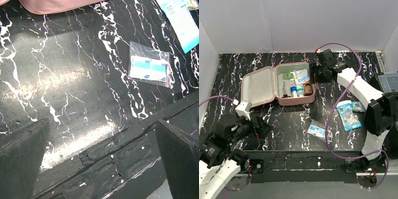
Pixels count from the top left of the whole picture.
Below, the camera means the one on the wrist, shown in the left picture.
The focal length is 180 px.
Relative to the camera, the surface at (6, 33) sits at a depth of 30.9 cm.
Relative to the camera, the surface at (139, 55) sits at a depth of 41.4 cm.
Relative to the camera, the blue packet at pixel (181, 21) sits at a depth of 48.6 cm.
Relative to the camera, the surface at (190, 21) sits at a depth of 49.5 cm.
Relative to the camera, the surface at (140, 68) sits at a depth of 41.0 cm.
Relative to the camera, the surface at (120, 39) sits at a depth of 40.9 cm.
